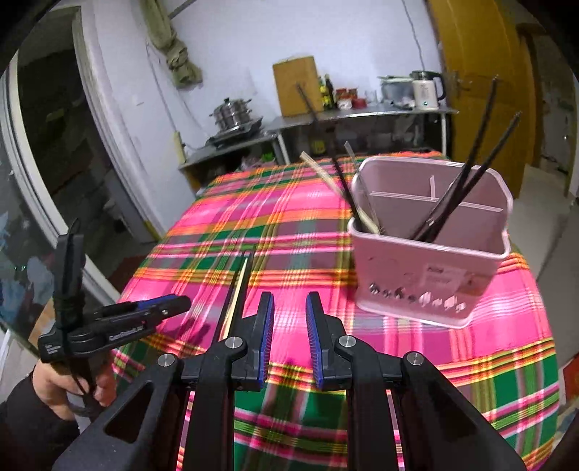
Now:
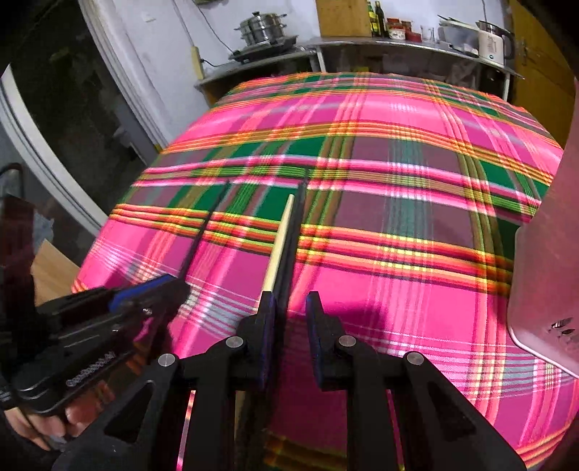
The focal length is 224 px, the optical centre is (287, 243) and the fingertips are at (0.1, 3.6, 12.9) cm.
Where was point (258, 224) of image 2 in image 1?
[230, 274]
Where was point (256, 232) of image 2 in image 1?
[229, 278]
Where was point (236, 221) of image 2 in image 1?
[220, 274]
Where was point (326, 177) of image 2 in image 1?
[263, 248]
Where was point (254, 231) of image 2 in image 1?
[228, 278]
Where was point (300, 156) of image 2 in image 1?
[252, 237]
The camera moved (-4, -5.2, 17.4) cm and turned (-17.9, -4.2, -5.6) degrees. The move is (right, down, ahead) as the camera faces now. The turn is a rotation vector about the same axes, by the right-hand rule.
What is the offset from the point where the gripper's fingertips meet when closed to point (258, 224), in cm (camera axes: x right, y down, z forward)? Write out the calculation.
In image 1: (230, 274)
Lens distortion: too large to triangulate
Depth by eye ≈ 17.2 cm
Right of the camera = (x - centre x) × depth / focal length = (258 - 287) × 17.2 / 224 = -2.2 cm
Down from the camera = (y - centre y) × depth / focal length = (224 - 243) × 17.2 / 224 = -1.5 cm
Offset = (right, down, depth) - fingertips = (-2.2, -1.5, 17.2) - (0.1, 3.6, 12.9) = (-2.3, -5.1, 4.3) cm
Between the fingers? no
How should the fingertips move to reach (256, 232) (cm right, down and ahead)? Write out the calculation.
In image 1: (229, 278)
Lens distortion: small
With the camera's turn undone = (229, 278) rotated by (17.9, 4.2, 5.6) degrees = (246, 203)
Shift in y = 203 - 232 = -29 px
Pixels from centre = 203 - 243 = -40 px
Depth = (focal length × move down - pixels from centre × move ahead) / shift = (224 × (-5.2) - (-40) × 17.4) / (-29) = (-1164.8 - (-696)) / (-29) = -468.8 / (-29) = 16.2 cm
Right of the camera = (x - centre x) × depth / focal length = (256 - 287) × 16.2 / 224 = -2.2 cm
Down from the camera = (y - centre y) × depth / focal length = (232 - 243) × 16.2 / 224 = -0.8 cm
Offset = (right, down, depth) - fingertips = (-2.2, -0.8, 16.2) - (0.1, 3.6, 12.9) = (-2.3, -4.4, 3.3) cm
Between the fingers? no
